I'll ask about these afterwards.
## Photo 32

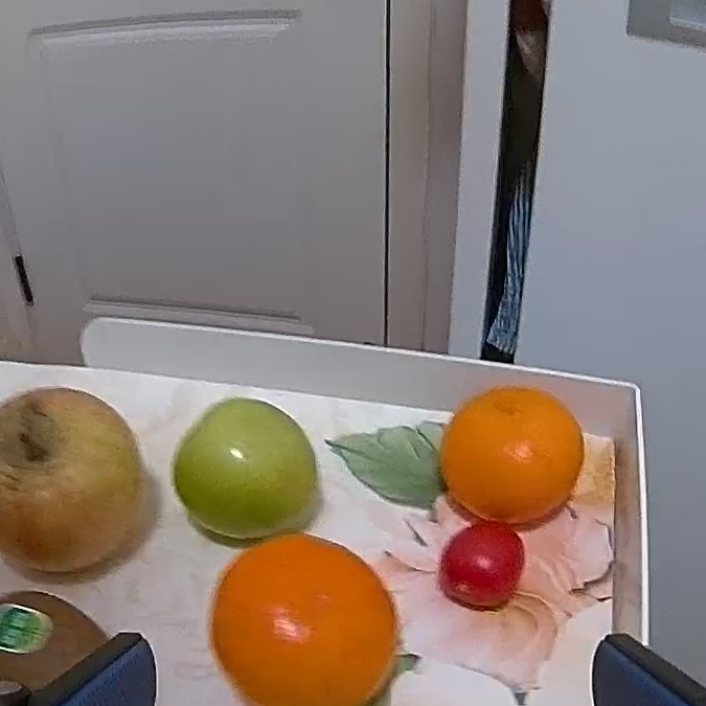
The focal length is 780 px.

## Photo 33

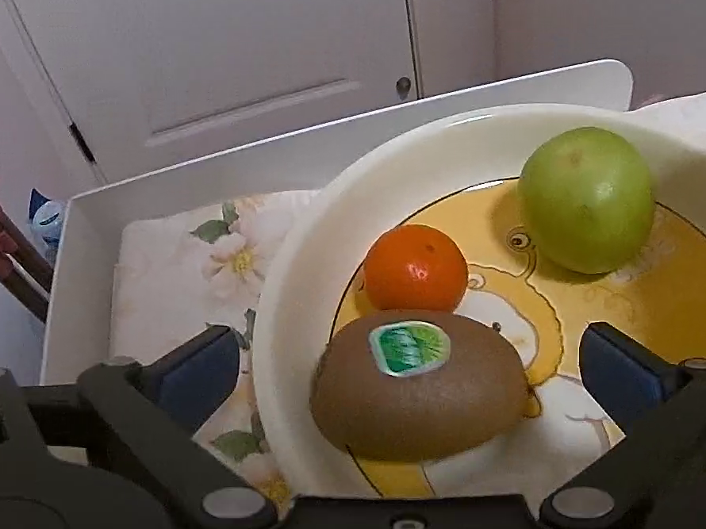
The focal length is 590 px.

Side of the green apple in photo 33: right.
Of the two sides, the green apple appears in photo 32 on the left.
